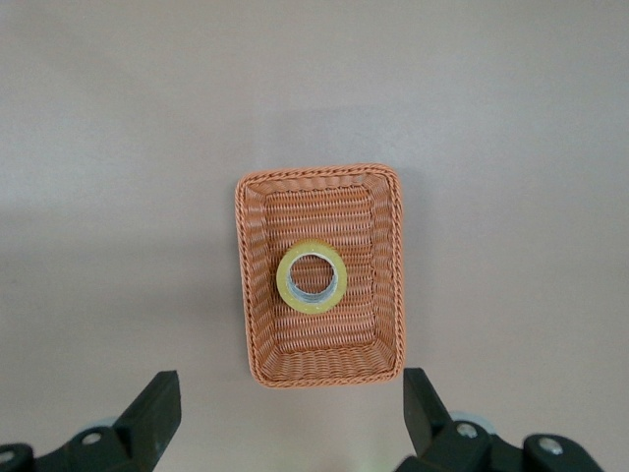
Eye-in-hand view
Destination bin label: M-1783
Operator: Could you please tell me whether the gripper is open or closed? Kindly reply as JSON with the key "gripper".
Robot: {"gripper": "open"}
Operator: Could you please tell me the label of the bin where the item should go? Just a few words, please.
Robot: Bin M-1783
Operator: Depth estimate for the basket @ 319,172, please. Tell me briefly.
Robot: The camera is separated from the basket @ 319,172 by 0.569 m.
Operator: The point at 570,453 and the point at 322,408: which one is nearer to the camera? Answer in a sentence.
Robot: The nearer to the camera, of the point at 570,453 and the point at 322,408, is the point at 570,453.
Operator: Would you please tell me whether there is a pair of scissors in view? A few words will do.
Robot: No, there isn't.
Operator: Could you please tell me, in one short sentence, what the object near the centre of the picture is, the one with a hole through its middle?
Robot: It is a roll of yellow tape.
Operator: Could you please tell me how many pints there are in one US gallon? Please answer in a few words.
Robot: Eight pints
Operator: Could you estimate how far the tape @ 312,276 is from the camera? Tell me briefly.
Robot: The depth of the tape @ 312,276 is 0.634 m.
